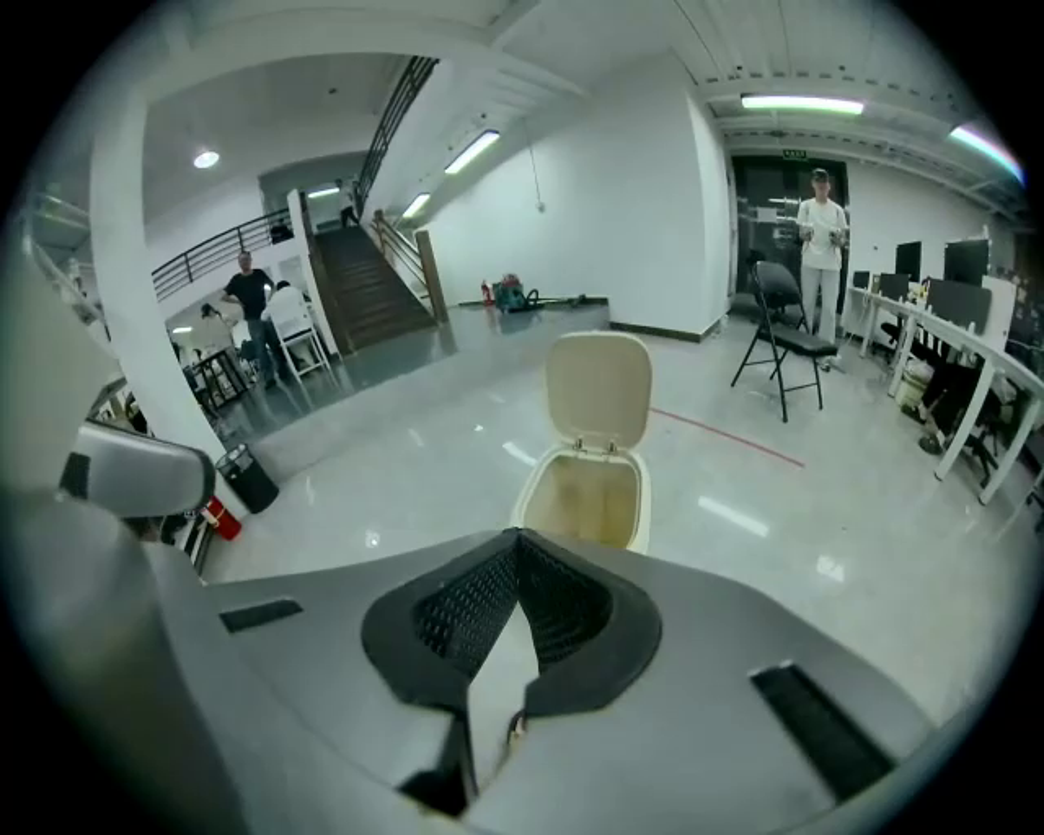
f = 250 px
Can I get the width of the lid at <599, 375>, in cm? roughly 18.1 centimeters
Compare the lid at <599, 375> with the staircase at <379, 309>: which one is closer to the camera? The lid sits closer.
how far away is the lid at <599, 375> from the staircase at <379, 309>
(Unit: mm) About 3615 millimeters, straight-line.
